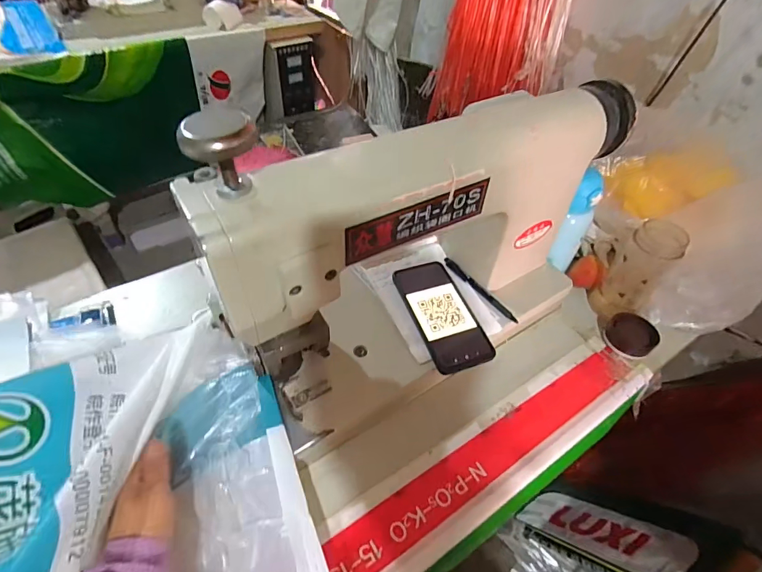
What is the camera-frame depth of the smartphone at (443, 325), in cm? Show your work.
Edge pixels: (418, 265), (470, 368)
Real size parallel to the image plane ≈ 15.5 cm
Size in the image = √((470 − 418)² + (368 − 265)²) = 115 px
Focal length ≈ 410 px
Distance from the camera = focal length × real size / size in the image = 410 × 15.5 / 115 = 55.3 cm
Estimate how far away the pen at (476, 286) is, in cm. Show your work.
Edge pixels: (444, 259), (517, 322)
Real size parallel to the image plane ≈ 13.8 cm
Size in the image = √((517 − 444)² + (322 − 259)²) = 96 px
Distance from the camera = focal length × real size / size in the image = 410 × 13.8 / 96 = 58.9 cm
